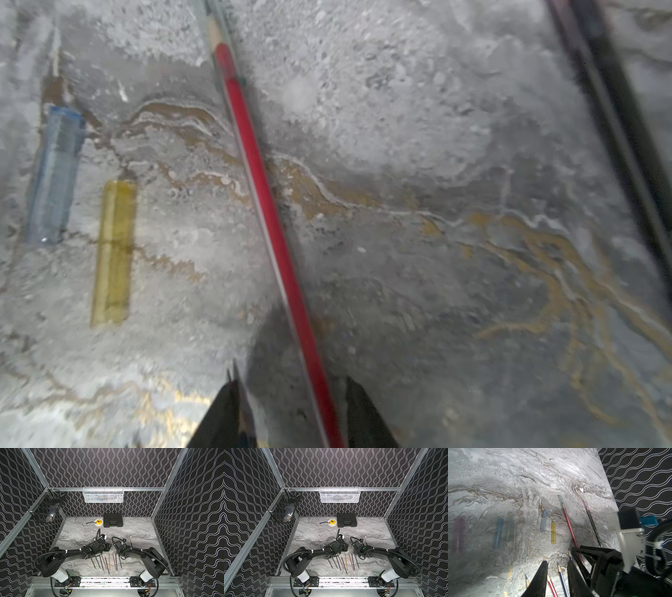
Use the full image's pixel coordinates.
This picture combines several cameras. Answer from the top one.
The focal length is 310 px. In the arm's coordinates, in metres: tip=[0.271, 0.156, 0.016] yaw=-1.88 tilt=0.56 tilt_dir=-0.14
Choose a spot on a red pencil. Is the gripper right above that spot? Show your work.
Red pencil: pixel (269, 205)
Spot straight below the gripper: (301, 390)
Error right in the image ≈ -0.011 m
Error up in the image ≈ 0.058 m
Image right, in the arm's axes = (cos(yaw), sin(yaw)) = (cos(-1.88), sin(-1.88)) = (-0.304, -0.953)
Image up, in the arm's axes = (-sin(yaw), cos(yaw)) = (0.953, -0.304)
Move = error right × image right + error up × image up = -0.011 × (-0.304, -0.953) + 0.058 × (0.953, -0.304) = (0.059, -0.007) m
Target = tip + move = (0.271, 0.156) + (0.059, -0.007) = (0.330, 0.149) m
Distance to move = √(0.059² + (-0.007)²) = 0.059 m
Lined up (within 0.02 m)? 0.059 ≥ 0.02, so no
